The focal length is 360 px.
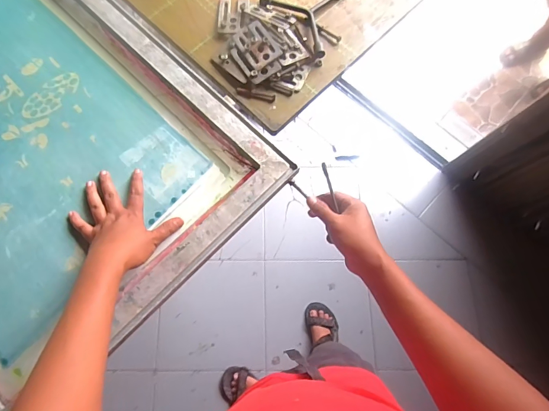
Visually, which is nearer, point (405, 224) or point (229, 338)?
point (229, 338)

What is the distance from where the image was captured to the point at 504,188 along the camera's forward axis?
143.7 centimetres

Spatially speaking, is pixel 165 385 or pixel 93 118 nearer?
pixel 93 118

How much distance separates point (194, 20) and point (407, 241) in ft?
3.860

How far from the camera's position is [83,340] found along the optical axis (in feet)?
1.090

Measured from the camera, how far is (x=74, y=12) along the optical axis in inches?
23.02

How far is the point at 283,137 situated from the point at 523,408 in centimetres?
132.1

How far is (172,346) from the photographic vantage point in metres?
1.326

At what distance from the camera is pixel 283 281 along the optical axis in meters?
1.394

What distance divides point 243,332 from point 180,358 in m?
0.247

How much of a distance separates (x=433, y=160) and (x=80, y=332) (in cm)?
152.7

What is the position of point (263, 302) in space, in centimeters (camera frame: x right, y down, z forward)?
(-4.4, 37.1, 136.5)

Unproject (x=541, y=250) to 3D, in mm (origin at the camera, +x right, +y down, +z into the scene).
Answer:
(1112, 190, 1559)

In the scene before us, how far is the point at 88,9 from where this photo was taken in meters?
0.579

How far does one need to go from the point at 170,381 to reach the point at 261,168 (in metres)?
1.101

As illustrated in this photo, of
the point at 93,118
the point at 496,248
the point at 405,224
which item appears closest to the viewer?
the point at 93,118

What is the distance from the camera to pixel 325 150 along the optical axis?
5.099ft

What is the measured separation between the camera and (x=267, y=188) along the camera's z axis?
0.506 metres

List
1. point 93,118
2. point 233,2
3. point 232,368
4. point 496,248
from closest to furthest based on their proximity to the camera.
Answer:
point 93,118
point 233,2
point 232,368
point 496,248

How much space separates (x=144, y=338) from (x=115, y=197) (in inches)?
40.27

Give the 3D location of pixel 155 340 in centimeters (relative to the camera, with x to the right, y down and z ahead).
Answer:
(-45.1, 51.3, 133.9)

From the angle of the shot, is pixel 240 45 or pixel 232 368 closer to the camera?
pixel 240 45

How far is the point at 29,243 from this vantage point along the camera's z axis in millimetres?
487
